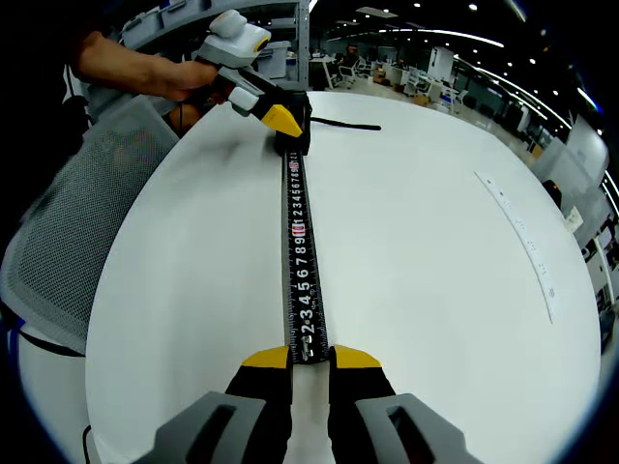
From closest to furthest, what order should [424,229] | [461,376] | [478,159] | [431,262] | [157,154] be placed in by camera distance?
[461,376] < [431,262] < [424,229] < [157,154] < [478,159]

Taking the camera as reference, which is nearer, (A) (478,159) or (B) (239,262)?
(B) (239,262)

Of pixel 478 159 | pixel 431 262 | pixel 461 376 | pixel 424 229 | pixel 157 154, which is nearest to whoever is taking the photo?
pixel 461 376

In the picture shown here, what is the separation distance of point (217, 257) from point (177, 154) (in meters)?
0.267

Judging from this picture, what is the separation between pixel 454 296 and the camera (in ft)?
0.491

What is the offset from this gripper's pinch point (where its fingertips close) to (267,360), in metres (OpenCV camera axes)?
(-0.025, -0.009, -0.042)

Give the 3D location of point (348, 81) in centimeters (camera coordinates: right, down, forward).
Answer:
(78.7, -364.2, 336.1)

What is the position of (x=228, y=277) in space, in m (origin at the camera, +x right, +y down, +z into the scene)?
(-0.068, 0.025, 0.155)

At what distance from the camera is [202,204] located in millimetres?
203

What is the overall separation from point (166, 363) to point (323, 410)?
0.397 ft

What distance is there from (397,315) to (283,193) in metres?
0.157

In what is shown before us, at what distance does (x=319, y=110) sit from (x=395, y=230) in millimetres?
353

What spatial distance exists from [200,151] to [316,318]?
323 mm

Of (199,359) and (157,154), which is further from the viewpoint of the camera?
(157,154)

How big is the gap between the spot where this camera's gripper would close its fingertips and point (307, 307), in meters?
0.024

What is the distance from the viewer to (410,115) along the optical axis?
1.398ft

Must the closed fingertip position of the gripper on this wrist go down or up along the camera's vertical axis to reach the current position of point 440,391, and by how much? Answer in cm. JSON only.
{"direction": "down", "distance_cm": 4.9}

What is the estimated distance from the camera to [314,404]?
103mm

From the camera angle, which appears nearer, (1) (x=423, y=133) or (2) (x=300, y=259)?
(2) (x=300, y=259)

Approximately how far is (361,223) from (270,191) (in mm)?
103

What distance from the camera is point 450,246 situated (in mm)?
180

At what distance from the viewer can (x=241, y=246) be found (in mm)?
173

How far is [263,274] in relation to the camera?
6.25 inches

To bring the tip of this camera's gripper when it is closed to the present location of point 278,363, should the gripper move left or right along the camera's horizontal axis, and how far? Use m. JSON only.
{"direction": "left", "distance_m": 0.020}

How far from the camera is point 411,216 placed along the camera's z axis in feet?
0.660

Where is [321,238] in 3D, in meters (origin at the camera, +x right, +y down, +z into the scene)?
(0.008, -0.008, 0.180)

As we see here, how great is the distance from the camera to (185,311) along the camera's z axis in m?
0.136
